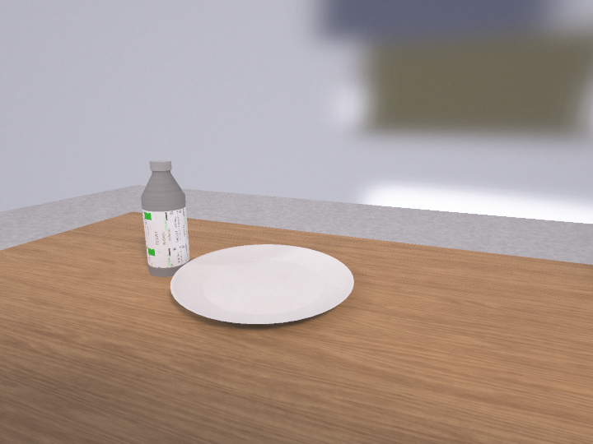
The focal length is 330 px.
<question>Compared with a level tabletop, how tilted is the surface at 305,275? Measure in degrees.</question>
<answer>About 0°</answer>
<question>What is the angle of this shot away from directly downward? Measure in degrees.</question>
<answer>About 74°</answer>
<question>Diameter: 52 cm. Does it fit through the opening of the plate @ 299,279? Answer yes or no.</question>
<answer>No</answer>
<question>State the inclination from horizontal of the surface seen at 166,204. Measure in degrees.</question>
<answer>About 90°</answer>
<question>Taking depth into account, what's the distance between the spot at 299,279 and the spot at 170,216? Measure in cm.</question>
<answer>About 21 cm</answer>
